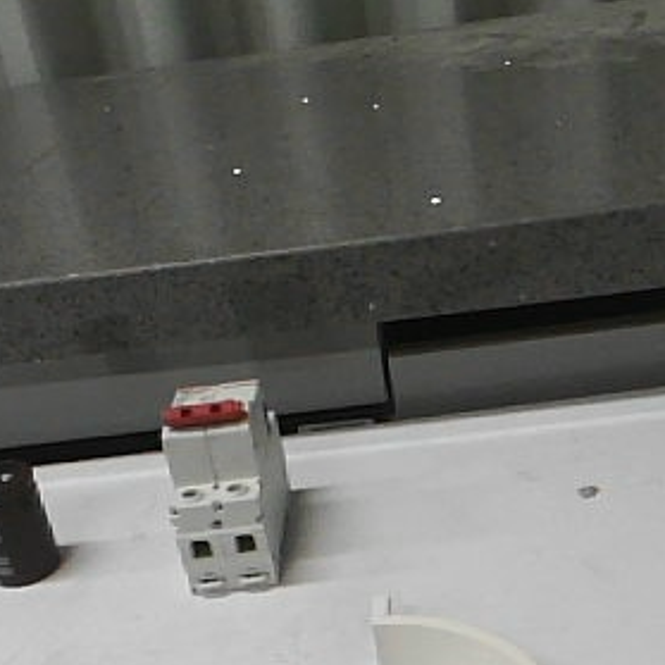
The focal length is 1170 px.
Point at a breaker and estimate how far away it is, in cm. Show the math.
Location: (225, 489)
Opposite edges: (217, 385), (239, 589)
Apparent span = √((239 − 217)² + (589 − 385)²) = 205 px
Physical span ≈ 8.2 cm
Distance = focal length × physical span ÷ apparent span = 1170 × 8.2 ÷ 205 = 46.8 cm
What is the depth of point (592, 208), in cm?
52.7
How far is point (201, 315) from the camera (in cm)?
54.5
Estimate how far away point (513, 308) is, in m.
0.59
